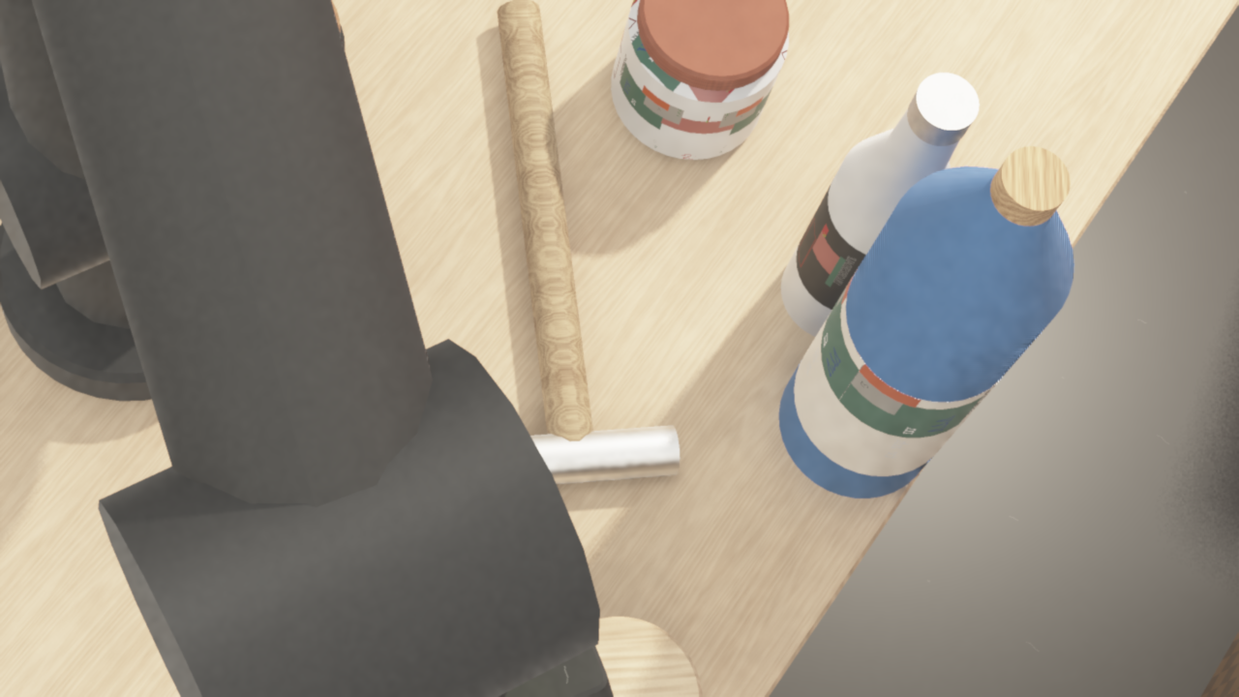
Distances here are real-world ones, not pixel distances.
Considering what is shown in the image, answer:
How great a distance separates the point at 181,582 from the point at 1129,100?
0.850 metres

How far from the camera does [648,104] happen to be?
119.6 centimetres

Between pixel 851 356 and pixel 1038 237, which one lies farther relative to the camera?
pixel 851 356

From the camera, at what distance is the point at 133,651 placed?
1094 mm

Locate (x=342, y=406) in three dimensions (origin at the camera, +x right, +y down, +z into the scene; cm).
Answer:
(-7.8, 1.6, 60.6)

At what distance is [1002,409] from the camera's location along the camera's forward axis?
1.903m

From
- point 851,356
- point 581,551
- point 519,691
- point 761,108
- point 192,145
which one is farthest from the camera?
point 761,108

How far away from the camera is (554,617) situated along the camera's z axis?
63.0 centimetres

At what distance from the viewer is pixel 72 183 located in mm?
950

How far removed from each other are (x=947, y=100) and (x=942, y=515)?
0.896 meters

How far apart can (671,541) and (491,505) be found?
1.798ft

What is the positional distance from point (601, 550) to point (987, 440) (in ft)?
2.667

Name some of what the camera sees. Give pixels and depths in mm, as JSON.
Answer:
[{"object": "jar", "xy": [698, 72], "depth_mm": 1153}, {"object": "bottle", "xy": [873, 195], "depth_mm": 1070}]

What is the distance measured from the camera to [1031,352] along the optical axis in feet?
6.324

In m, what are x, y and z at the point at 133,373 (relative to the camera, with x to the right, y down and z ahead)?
(-0.250, 0.013, 1.111)

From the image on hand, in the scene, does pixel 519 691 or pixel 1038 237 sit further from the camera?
pixel 1038 237

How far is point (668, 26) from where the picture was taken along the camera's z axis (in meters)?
1.161

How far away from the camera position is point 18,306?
1.115 m
